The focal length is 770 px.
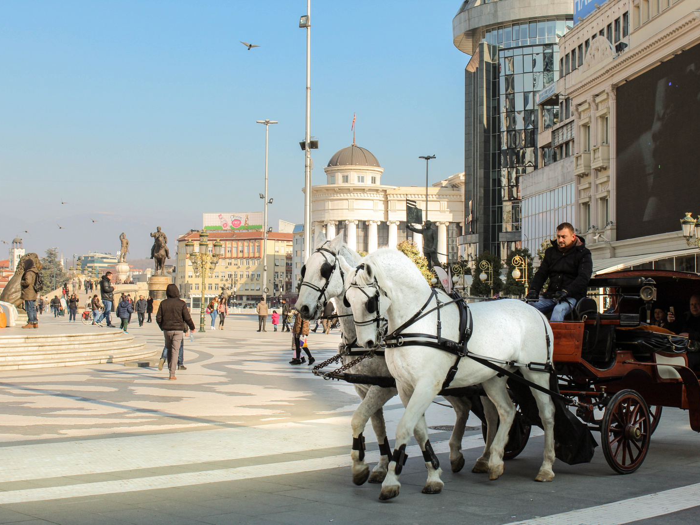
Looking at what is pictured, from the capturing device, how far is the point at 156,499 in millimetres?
5977

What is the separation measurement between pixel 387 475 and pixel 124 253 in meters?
58.4

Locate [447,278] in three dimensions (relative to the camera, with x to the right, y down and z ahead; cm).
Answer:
(139, 23, 1103)

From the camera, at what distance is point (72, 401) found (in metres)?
12.0

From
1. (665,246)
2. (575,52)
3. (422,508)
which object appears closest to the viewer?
(422,508)

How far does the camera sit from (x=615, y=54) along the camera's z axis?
44.5m

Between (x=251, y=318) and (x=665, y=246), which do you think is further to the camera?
(x=251, y=318)

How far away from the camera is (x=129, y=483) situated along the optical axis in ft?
21.4

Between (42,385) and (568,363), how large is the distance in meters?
9.97

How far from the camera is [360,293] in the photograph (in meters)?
6.29

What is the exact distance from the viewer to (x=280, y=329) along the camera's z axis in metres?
44.8

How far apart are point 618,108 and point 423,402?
4115 centimetres

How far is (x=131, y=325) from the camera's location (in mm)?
42163

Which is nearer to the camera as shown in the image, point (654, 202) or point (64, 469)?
point (64, 469)

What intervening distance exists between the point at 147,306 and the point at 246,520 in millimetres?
43001

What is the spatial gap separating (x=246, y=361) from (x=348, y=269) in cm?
1374

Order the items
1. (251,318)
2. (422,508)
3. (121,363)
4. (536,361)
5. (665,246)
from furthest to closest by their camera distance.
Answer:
(251,318)
(665,246)
(121,363)
(536,361)
(422,508)

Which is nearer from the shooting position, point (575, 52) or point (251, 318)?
point (575, 52)

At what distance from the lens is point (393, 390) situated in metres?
6.92

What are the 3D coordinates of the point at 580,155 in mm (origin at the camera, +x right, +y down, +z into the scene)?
(14609, -6802, 48954)

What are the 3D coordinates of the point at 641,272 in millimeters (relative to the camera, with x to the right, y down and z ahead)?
(3179, 114, 8412)

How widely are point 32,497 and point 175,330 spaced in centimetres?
916

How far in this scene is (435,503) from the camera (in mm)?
5935
